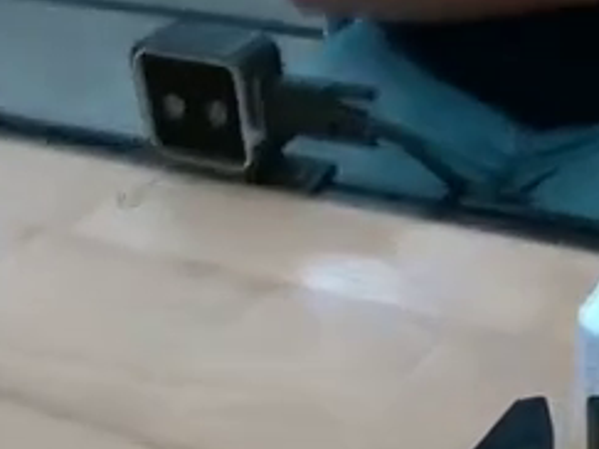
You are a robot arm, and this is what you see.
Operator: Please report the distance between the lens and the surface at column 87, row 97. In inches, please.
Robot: Roughly 86.5 inches
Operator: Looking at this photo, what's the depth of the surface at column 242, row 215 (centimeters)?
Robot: Roughly 30.2 centimeters
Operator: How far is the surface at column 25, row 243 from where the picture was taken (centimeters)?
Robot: Roughly 30.6 centimeters
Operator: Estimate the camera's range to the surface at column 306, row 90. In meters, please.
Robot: Roughly 0.295 meters
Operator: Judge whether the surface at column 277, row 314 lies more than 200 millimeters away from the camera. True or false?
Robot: True
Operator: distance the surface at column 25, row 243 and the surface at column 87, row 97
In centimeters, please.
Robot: Roughly 196.1 centimeters
